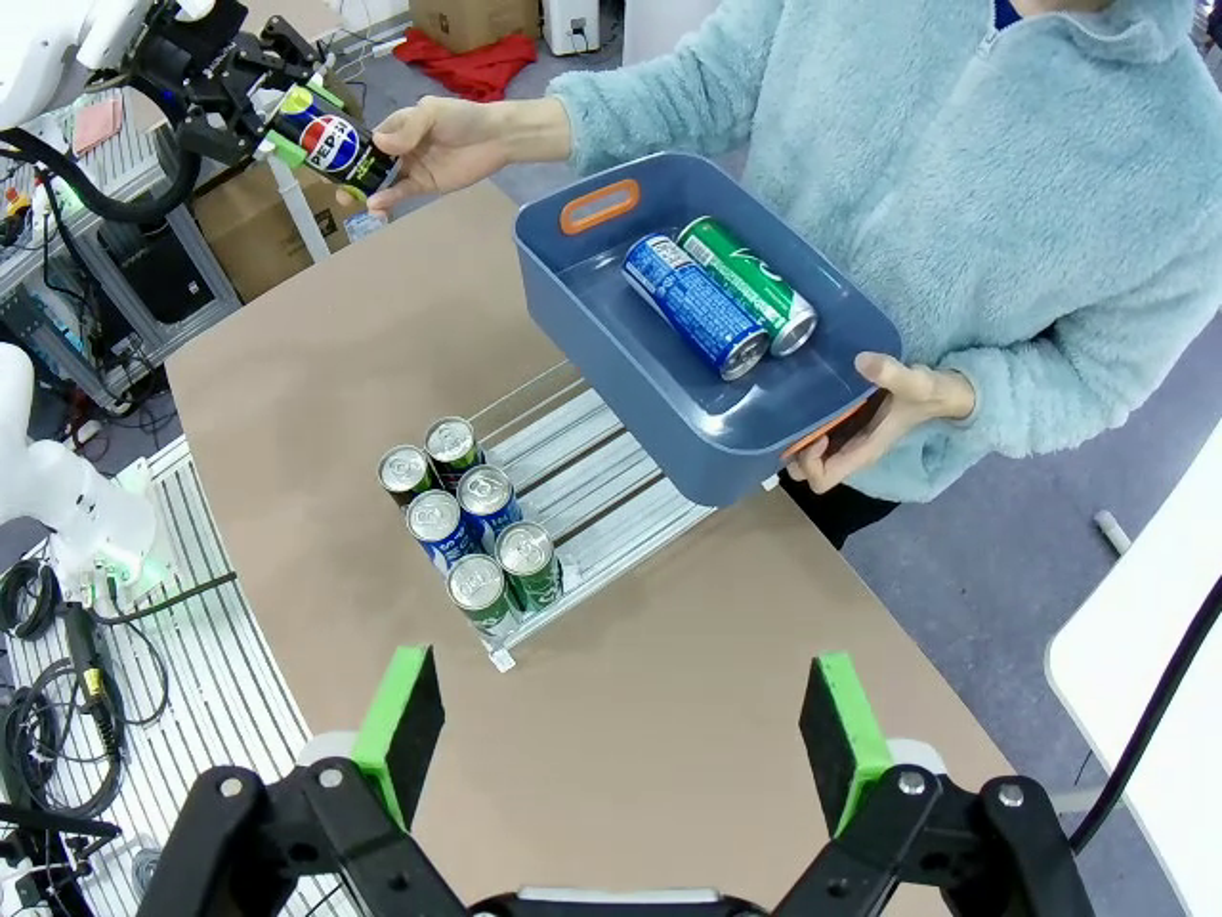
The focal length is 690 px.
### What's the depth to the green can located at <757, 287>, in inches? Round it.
around 21 inches

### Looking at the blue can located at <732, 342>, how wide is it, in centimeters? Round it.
around 5 centimeters

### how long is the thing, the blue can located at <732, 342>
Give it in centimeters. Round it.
around 14 centimeters

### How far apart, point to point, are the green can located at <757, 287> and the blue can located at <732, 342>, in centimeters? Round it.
around 6 centimeters

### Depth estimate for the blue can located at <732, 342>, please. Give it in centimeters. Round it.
around 51 centimeters

